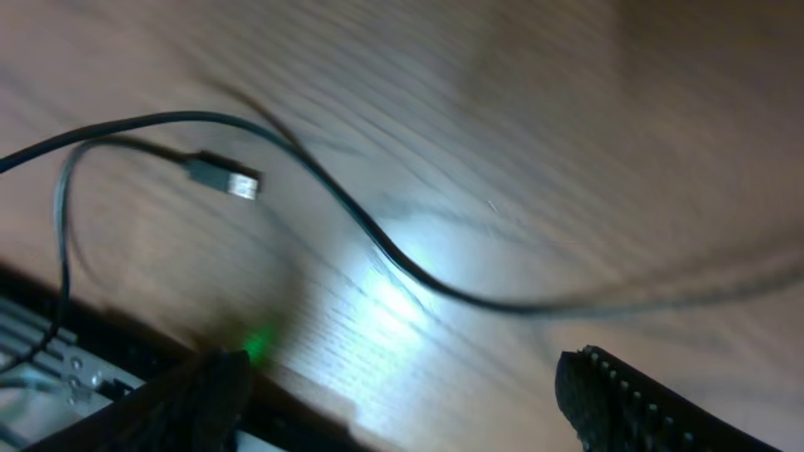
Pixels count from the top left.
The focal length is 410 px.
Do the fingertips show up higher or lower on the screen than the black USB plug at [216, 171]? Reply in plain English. The fingertips are lower in the shot.
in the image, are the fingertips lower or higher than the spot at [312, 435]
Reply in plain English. The fingertips are higher in the image.
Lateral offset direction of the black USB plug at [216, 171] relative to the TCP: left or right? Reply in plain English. The black USB plug at [216, 171] lies to the gripper's left.
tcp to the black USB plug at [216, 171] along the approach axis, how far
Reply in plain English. The black USB plug at [216, 171] lies ahead of the gripper tips, along the gripper axis, by 14.1 cm.
